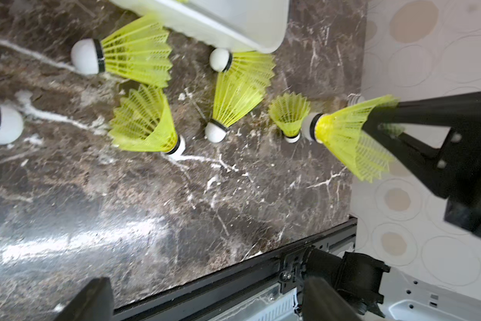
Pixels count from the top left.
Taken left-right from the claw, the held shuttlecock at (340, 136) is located 11.4 centimetres to the right.
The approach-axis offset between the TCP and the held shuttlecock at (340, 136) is 13.6 centimetres.
